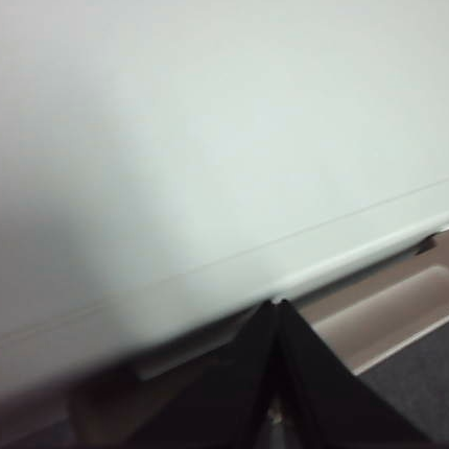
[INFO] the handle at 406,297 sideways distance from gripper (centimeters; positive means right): 4
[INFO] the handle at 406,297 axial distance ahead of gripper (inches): 1
